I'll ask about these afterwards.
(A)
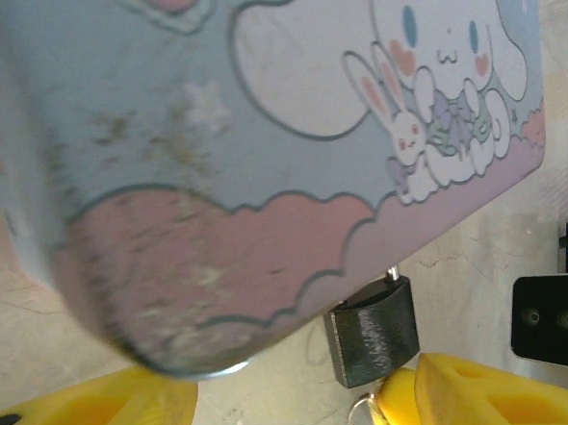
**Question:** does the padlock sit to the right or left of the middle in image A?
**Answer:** right

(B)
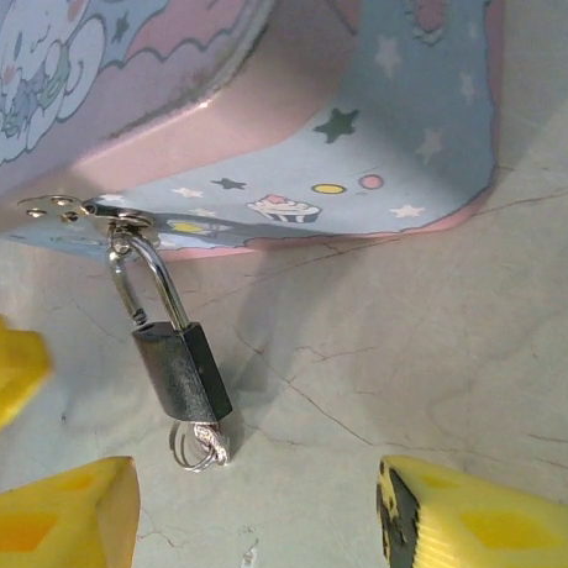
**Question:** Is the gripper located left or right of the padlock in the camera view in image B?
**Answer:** right

